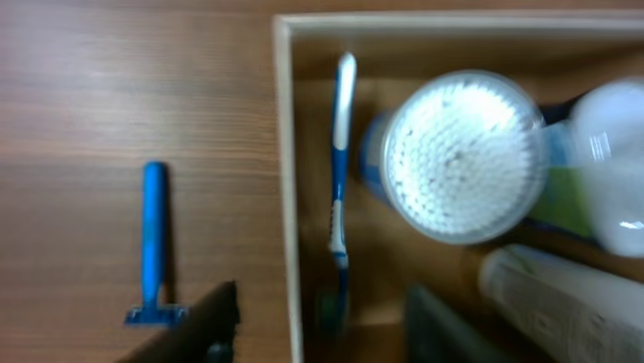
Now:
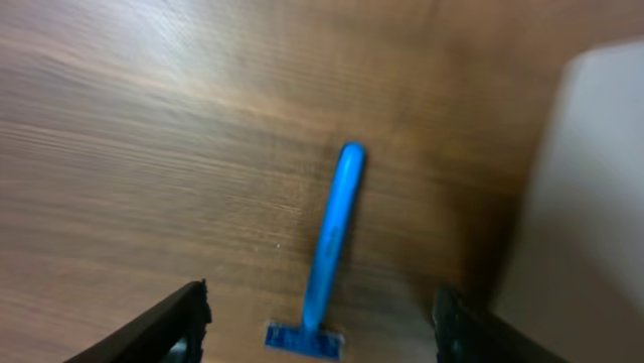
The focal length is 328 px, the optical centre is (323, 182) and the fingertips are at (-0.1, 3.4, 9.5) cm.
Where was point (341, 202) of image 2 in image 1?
[150, 201]
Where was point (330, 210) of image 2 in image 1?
[145, 208]
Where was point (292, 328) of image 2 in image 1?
[142, 307]
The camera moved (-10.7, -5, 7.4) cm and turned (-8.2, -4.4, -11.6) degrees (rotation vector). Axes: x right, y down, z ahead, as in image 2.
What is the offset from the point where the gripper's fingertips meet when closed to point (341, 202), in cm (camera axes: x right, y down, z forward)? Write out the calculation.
Match in image 1: (150, 201)
Lens distortion: small
With the camera's turn undone = (150, 201) rotated by (8.2, 4.4, 11.6) degrees = (184, 123)
Disparity in x = 184 - 341 = -157 px
Pixels from centre = 184 - 323 = -139 px
Depth = (focal length * move right - pixels from centre * move ahead) / disparity = (328 * (-10.7) - (-139) * 7.4) / (-157) = (-3509.6 - (-1028.6)) / (-157) = -2481 / (-157) = 15.8 cm
Right of the camera = (x - centre x) * depth / focal length = (341 - 323) * 15.8 / 328 = 0.9 cm
Down from the camera = (y - centre y) * depth / focal length = (202 - 182) * 15.8 / 328 = 1.0 cm
Offset = (right, down, depth) - fingertips = (0.9, 1.0, 15.8) - (-0.1, 3.4, 9.5) = (1.0, -2.4, 6.3) cm
Between the fingers? no
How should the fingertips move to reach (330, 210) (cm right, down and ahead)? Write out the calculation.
Match in image 1: (145, 208)
Lens distortion: small
With the camera's turn undone = (145, 208) rotated by (8.2, 4.4, 11.6) degrees = (178, 128)
Disparity in x = 178 - 330 = -152 px
Pixels from centre = 178 - 323 = -145 px
Depth = (focal length * move right - pixels from centre * move ahead) / disparity = (328 * (-10.7) - (-145) * 7.4) / (-152) = (-3509.6 - (-1073)) / (-152) = -2436.6 / (-152) = 16.0 cm
Right of the camera = (x - centre x) * depth / focal length = (330 - 323) * 16.0 / 328 = 0.3 cm
Down from the camera = (y - centre y) * depth / focal length = (210 - 182) * 16.0 / 328 = 1.4 cm
Offset = (right, down, depth) - fingertips = (0.3, 1.4, 16.0) - (-0.1, 3.4, 9.5) = (0.4, -2.0, 6.5) cm
Between the fingers? no
